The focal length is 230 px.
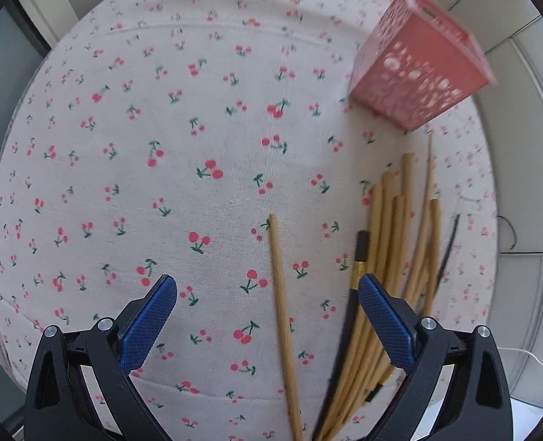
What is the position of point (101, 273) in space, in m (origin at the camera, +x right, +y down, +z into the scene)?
(-0.117, 0.038, 0.121)

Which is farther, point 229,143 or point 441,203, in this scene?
point 441,203

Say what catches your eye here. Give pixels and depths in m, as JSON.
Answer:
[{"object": "pink perforated holder", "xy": [420, 70], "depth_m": 0.102}, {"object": "lone wooden chopstick", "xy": [284, 327], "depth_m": 0.139}]

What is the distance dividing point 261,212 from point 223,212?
0.078 ft

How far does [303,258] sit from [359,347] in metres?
0.088

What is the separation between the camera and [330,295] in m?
0.147

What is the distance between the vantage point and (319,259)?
14.7 centimetres

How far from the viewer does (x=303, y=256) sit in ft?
0.478

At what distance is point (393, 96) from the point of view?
14.0 cm

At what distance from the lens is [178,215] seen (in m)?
0.134

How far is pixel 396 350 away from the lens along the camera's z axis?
67 millimetres

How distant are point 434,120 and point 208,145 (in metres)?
0.230

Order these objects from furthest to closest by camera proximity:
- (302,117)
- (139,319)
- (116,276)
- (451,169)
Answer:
(451,169) > (302,117) > (116,276) > (139,319)

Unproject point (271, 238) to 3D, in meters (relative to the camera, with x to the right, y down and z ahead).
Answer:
(0.000, 0.011, 0.143)

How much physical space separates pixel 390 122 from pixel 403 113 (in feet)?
0.051

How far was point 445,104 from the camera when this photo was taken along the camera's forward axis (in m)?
0.119

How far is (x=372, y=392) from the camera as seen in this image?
0.471ft

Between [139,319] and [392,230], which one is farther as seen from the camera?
[392,230]
